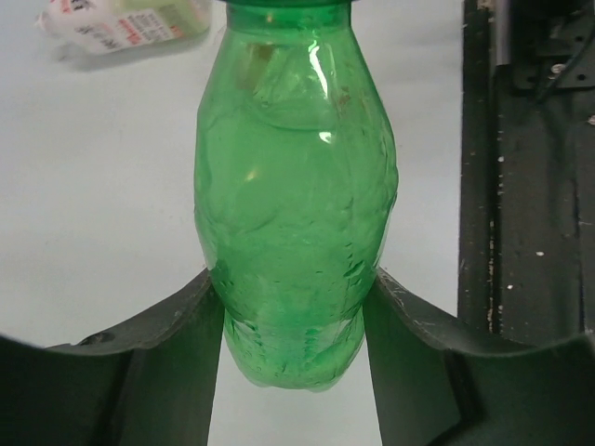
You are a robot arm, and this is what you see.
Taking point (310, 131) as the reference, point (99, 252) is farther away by 34 centimeters.
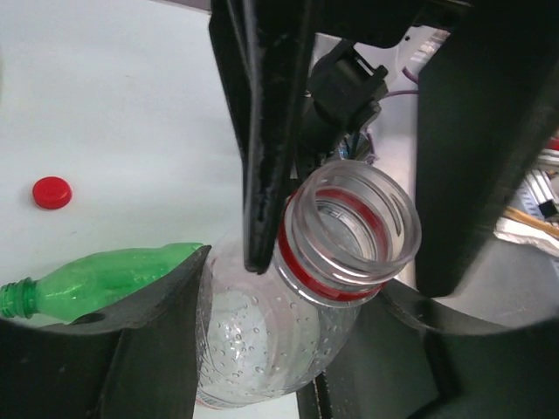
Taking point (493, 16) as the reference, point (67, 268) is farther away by 20 centimeters.
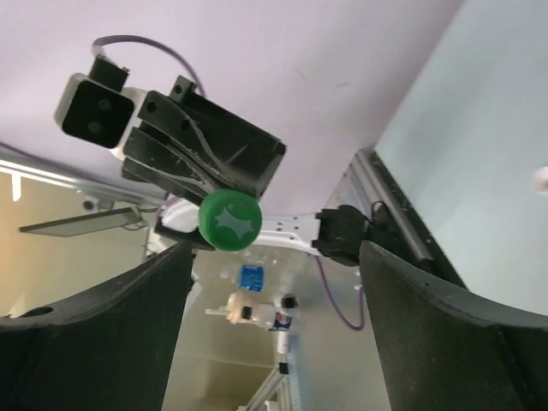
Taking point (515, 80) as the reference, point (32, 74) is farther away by 20 centimeters.
